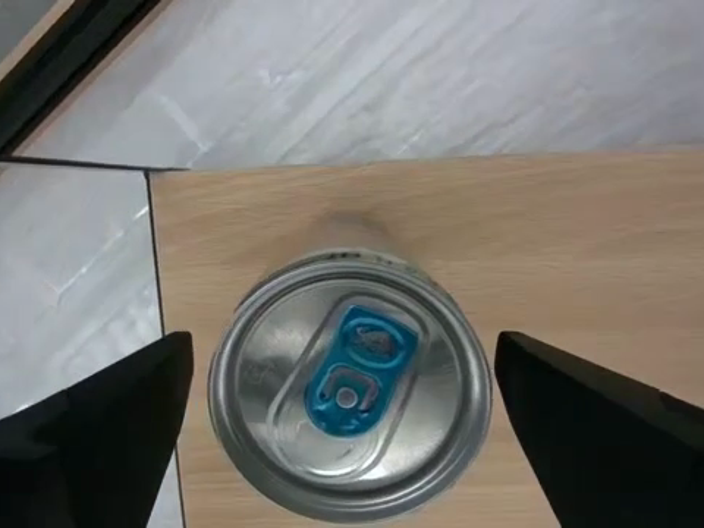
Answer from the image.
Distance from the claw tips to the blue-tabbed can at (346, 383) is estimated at 2 cm.
